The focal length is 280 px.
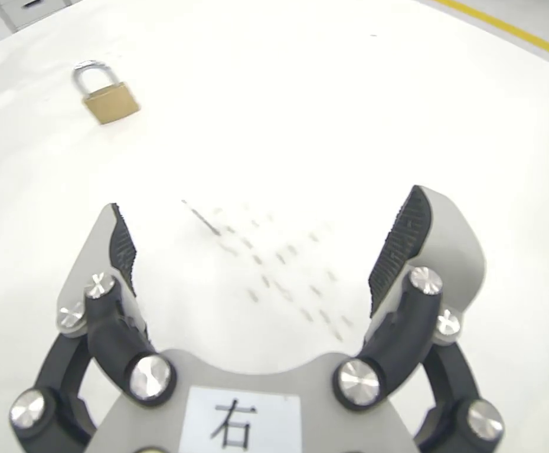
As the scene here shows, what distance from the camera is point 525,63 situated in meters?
0.260

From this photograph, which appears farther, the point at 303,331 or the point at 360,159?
the point at 360,159

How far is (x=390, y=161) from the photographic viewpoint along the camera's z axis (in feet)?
0.728

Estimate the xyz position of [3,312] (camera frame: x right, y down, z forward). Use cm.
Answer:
(-20.7, 7.0, 19.3)

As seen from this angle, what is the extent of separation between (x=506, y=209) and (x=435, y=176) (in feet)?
0.162

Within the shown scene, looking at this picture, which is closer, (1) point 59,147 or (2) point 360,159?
(2) point 360,159

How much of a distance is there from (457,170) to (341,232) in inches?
4.04

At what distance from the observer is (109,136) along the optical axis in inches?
10.10

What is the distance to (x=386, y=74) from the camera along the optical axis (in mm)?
264

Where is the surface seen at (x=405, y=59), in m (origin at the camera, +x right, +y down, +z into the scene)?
(0.135, -0.169, 0.272)

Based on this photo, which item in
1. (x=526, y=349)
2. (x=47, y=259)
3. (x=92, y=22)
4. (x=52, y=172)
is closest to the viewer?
(x=526, y=349)

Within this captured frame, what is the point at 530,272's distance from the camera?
18.3 cm

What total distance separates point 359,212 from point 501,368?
11.5 centimetres

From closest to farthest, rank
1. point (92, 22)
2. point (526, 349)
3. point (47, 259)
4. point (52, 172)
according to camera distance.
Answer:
point (526, 349), point (47, 259), point (52, 172), point (92, 22)

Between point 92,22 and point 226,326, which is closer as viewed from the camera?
point 226,326

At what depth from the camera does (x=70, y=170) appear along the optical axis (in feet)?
0.798

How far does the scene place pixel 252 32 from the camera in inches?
12.20

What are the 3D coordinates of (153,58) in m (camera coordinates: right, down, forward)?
(-0.147, -0.207, 0.306)

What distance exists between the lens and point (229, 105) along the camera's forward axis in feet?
0.854

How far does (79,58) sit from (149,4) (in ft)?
0.480

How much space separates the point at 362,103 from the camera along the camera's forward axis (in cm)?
25.0

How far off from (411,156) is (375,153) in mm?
27

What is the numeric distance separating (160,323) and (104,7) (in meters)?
0.516
